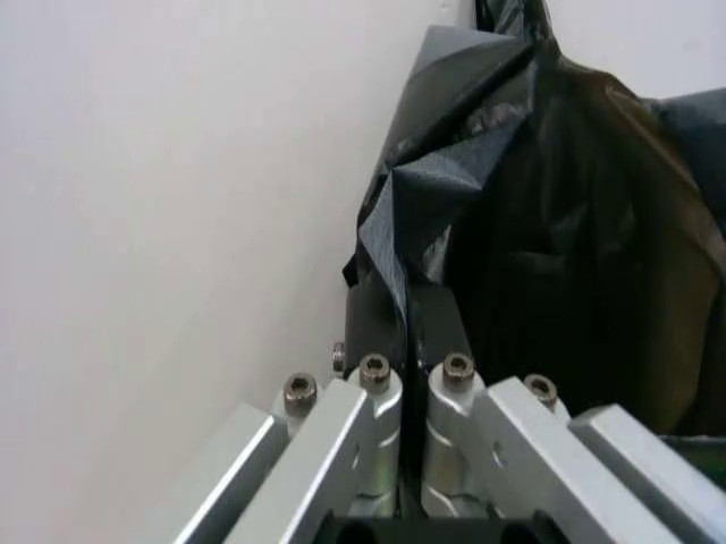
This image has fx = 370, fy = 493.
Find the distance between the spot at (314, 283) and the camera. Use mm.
279 mm.

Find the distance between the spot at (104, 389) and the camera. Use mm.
240 mm.

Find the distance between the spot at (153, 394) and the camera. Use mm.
253 mm.

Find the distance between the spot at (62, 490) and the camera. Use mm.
245 mm.

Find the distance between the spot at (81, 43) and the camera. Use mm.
197 mm.

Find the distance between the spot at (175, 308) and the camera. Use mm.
246 mm.

